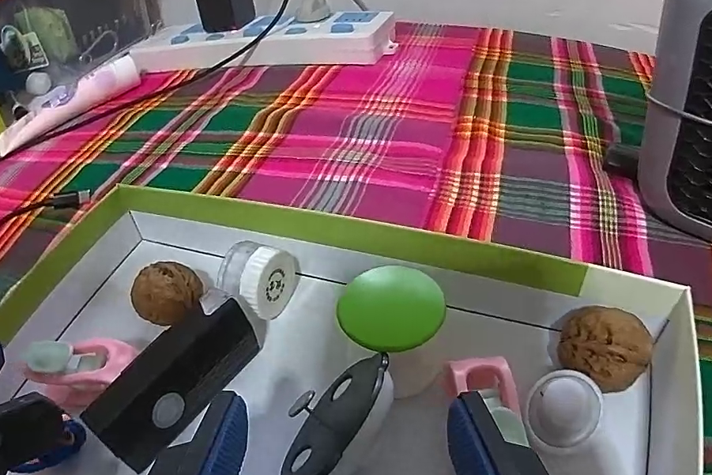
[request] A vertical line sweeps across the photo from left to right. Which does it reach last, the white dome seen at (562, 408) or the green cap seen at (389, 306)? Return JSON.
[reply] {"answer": "the white dome"}
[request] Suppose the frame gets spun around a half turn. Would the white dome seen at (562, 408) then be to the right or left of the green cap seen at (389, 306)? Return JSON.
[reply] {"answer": "left"}
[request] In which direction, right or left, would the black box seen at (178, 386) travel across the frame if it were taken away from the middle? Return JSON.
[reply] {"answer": "left"}
